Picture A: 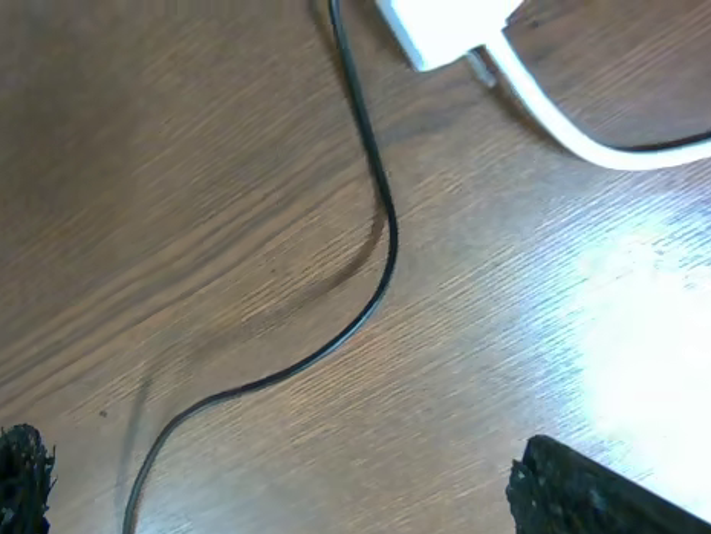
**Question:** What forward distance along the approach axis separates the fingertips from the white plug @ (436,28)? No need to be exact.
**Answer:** About 16 centimetres, forward only.

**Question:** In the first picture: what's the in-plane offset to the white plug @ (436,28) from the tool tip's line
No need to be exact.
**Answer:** 6 centimetres to the right and 8 centimetres up in the gripper frame.

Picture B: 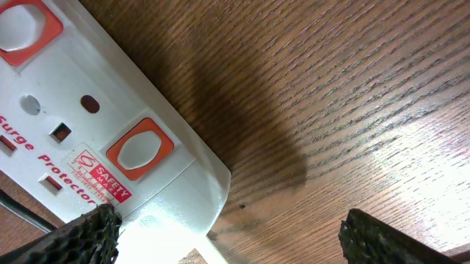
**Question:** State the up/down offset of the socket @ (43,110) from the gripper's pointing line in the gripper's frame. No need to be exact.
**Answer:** You need 4 centimetres up.

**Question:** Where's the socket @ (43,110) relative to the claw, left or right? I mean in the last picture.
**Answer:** I'm going with left.

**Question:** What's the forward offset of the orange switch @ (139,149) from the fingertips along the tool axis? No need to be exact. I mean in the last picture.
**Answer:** About 1 centimetre, forward only.

